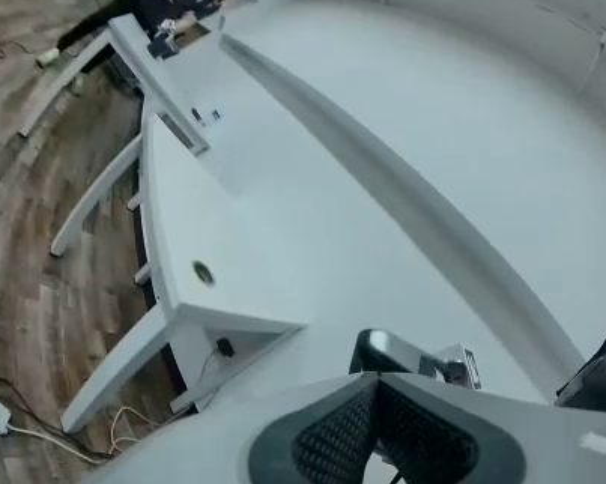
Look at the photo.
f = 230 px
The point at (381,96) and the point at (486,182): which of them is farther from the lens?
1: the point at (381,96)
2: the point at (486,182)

1: the point at (381,96)

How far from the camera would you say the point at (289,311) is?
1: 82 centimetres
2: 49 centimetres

1: 82 centimetres

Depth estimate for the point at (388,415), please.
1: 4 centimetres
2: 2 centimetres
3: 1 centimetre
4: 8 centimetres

4: 8 centimetres

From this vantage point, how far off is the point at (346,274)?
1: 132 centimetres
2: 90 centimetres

2: 90 centimetres

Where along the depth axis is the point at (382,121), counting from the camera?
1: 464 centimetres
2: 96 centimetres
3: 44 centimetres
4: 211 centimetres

2: 96 centimetres

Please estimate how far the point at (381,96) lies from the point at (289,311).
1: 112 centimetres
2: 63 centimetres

1: 112 centimetres

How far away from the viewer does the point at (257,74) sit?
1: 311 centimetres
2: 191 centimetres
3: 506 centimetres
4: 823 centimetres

2: 191 centimetres

